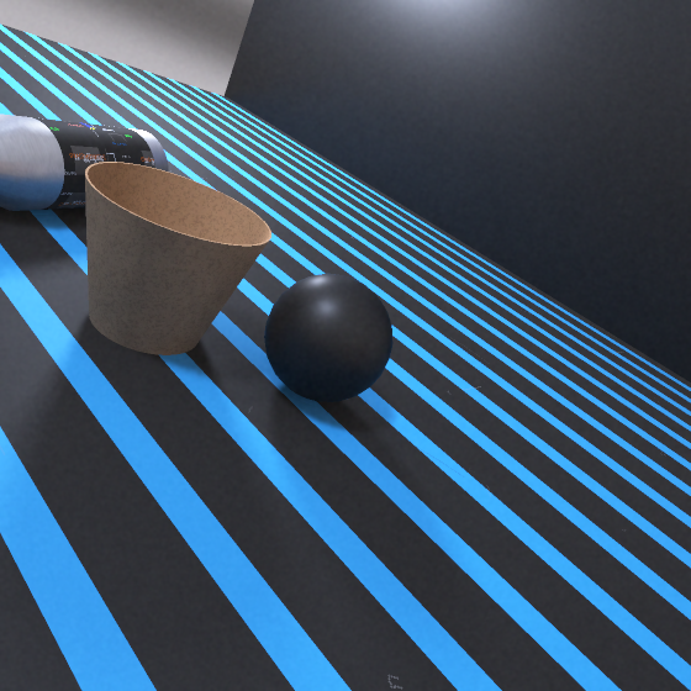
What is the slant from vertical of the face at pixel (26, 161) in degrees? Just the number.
25
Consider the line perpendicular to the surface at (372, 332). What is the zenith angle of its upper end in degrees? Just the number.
51
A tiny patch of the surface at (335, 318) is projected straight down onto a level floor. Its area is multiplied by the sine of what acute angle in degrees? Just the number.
40
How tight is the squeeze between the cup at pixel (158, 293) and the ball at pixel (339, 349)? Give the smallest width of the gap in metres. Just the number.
0.020
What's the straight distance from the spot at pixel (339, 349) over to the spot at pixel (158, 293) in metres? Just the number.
0.086
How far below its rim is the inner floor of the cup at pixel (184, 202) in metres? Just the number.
0.064
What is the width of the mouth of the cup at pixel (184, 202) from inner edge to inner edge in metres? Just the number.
0.087
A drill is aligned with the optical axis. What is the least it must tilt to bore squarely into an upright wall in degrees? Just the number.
23
